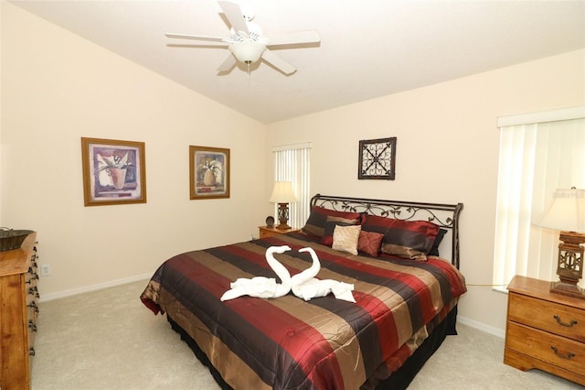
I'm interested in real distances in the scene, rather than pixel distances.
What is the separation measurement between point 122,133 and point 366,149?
312 centimetres

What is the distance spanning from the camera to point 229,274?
2.19m

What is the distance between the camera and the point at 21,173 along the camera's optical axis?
3.01 m

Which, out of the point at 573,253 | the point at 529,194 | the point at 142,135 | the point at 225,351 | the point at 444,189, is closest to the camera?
the point at 225,351

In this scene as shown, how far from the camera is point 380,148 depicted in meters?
3.35

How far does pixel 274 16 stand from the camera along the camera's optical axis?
2283 millimetres

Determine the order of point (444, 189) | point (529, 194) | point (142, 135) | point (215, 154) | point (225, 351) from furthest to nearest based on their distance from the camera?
point (215, 154), point (142, 135), point (444, 189), point (529, 194), point (225, 351)

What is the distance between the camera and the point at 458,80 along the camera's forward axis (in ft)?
8.86

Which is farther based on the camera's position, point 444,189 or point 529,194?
point 444,189

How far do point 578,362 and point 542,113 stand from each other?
1804mm

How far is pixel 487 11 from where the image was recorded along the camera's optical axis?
188 centimetres

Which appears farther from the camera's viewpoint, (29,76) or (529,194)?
(29,76)

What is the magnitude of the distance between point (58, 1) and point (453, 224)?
4.39 m

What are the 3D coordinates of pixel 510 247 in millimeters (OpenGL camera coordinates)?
(1960, -473, -2514)

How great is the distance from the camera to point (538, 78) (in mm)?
2283

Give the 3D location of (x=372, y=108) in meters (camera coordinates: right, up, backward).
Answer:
(0.98, 1.05, -3.41)

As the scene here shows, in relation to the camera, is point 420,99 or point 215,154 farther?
point 215,154

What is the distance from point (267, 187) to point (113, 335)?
3.19 m

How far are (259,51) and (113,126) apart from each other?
2.58 meters

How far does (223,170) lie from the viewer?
15.0 ft

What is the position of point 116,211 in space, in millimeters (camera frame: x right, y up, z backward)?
(-2286, -220, -3633)

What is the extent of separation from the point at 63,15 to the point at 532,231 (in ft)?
16.3

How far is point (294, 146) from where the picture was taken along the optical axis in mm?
4422
